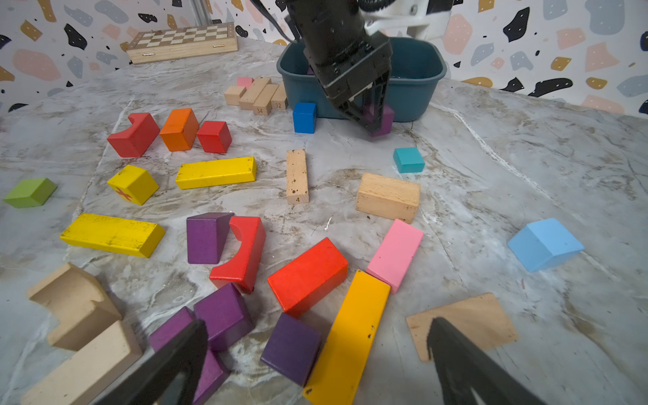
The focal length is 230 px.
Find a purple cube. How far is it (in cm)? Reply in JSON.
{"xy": [289, 355], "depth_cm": 14.4}
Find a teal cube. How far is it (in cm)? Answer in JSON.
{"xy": [408, 158], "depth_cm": 27.8}
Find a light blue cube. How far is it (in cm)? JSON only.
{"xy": [543, 245], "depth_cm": 18.5}
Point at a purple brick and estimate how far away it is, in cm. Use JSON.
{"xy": [208, 226], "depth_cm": 21.3}
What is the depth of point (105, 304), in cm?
17.9
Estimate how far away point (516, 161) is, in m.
0.29
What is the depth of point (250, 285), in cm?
19.2
